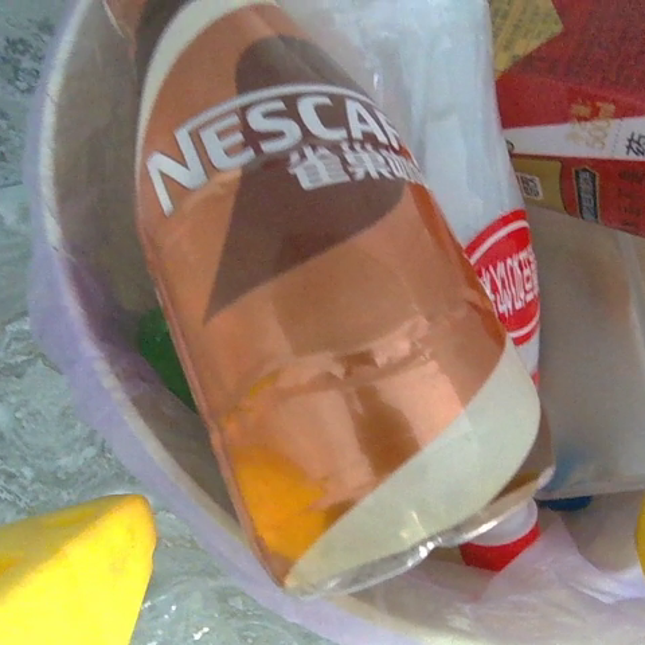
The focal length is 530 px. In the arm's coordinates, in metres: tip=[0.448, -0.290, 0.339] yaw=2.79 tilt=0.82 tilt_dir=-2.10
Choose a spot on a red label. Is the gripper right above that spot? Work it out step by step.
Red label: at (503, 276)
Going straight down, the gripper lands at: (392, 521)
Error right in the image: about 0.033 m
Error up in the image: about 0.060 m
Image right, in the arm's axes = (cos(yaw), sin(yaw)) = (cos(2.79), sin(2.79)) = (-0.939, 0.344)
Image up, in the arm's axes = (-sin(yaw), cos(yaw)) = (-0.344, -0.939)
Move = error right * image right + error up * image up = 0.033 * (-0.939, 0.344) + 0.060 * (-0.344, -0.939) = (-0.052, -0.045) m
Target = tip + move = (0.448, -0.290) + (-0.052, -0.045) = (0.396, -0.335) m
Length of the move = sqrt((-0.052)^2 + (-0.045)^2) = 0.069 m
Lined up (within 0.02 m)? 0.069 >= 0.02, so no
